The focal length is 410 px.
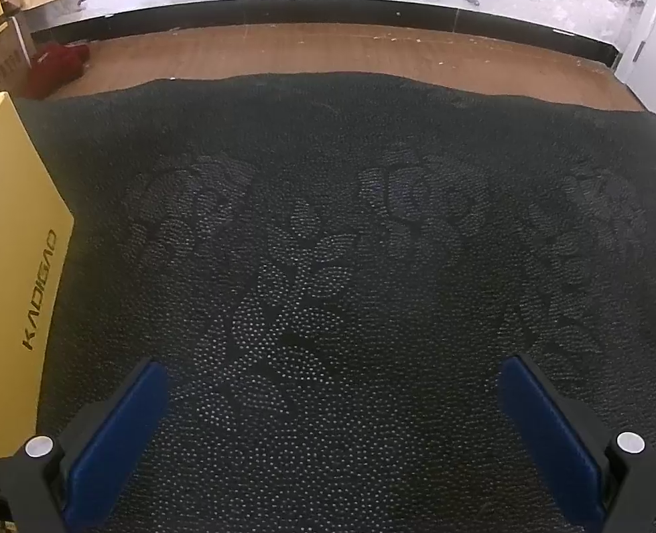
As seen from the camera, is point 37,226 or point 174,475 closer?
point 174,475

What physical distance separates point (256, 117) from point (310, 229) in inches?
4.60

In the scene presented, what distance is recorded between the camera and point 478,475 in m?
0.171

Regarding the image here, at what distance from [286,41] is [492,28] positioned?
31.61 inches

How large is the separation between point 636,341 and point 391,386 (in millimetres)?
170

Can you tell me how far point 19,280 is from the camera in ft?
0.545

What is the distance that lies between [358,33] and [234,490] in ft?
4.711

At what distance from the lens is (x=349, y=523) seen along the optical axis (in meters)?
0.159

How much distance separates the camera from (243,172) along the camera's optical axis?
0.267 meters

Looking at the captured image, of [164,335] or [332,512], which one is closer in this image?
[332,512]

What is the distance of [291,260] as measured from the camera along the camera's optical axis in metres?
0.233

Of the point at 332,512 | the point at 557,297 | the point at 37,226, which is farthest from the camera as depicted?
the point at 557,297

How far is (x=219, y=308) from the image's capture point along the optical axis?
214mm

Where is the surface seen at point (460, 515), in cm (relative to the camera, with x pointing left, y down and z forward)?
(-6.2, 11.8, 16.1)

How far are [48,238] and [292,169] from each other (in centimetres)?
16.4

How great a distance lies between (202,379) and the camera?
7.55 inches

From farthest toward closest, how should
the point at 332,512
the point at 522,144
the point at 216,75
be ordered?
the point at 216,75 → the point at 522,144 → the point at 332,512

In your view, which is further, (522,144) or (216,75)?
(216,75)

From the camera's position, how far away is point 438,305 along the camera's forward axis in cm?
22.1

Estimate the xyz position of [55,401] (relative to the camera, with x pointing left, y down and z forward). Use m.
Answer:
(0.144, 0.074, 0.175)

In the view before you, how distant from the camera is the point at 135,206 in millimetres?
247

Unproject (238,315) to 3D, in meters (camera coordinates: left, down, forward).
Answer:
(0.047, 0.026, 0.212)

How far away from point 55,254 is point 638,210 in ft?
1.427
